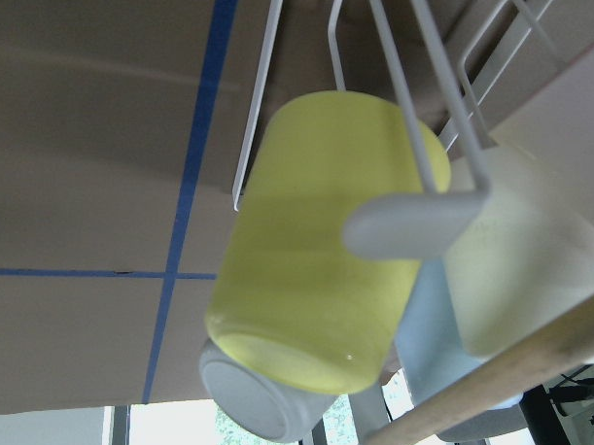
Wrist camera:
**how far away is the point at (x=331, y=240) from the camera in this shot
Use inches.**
5

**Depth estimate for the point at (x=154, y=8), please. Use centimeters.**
20

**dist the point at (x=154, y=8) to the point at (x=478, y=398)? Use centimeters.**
20

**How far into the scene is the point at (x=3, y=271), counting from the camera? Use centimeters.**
35

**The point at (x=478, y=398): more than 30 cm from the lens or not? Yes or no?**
no

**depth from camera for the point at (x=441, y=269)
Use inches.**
8

